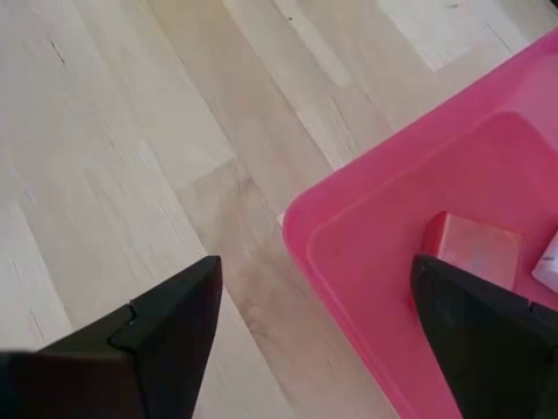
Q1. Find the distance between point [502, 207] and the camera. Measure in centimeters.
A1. 22.6 cm

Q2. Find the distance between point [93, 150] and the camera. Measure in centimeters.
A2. 25.7 cm

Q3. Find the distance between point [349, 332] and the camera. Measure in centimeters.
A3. 21.8 cm

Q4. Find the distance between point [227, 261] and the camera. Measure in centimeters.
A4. 23.3 cm

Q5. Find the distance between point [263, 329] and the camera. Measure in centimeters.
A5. 22.2 cm

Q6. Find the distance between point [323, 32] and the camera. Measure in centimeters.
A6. 26.4 cm

